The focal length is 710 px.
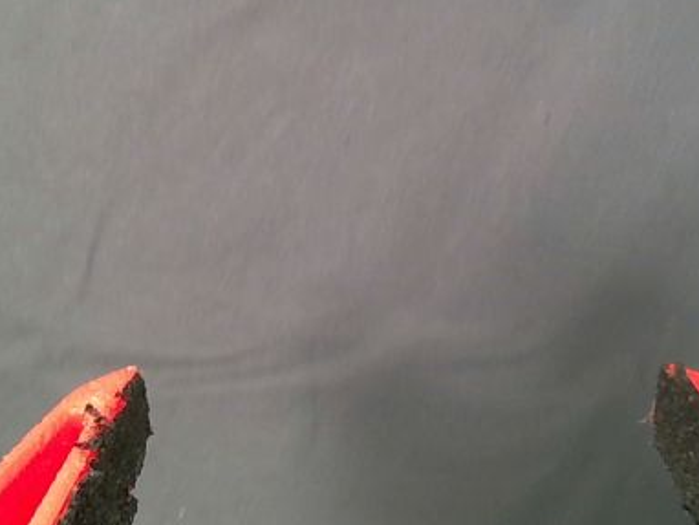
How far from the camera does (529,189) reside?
0.175m

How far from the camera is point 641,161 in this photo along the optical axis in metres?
0.170

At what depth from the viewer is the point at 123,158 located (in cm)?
18.7

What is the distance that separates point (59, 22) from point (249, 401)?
11.4cm

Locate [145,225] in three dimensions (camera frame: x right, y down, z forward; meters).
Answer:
(-0.055, -0.010, 0.190)

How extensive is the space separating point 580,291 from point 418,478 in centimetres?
6.7

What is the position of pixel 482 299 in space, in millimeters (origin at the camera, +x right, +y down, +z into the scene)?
(34, 9, 182)

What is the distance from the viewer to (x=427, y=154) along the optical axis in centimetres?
17.6

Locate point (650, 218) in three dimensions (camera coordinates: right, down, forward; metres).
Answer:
(0.074, -0.011, 0.172)

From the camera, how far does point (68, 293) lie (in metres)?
0.197

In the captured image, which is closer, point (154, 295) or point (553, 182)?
point (553, 182)

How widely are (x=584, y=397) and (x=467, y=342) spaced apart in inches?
1.30

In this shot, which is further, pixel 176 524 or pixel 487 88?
pixel 176 524

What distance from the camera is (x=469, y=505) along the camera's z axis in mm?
195

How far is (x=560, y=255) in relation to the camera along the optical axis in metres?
0.177

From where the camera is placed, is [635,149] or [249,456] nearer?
[635,149]

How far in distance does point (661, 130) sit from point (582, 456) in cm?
8.6

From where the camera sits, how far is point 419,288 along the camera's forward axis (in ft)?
0.603

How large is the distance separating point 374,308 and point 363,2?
0.077m

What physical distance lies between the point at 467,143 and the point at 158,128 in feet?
0.264

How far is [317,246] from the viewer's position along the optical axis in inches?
7.28
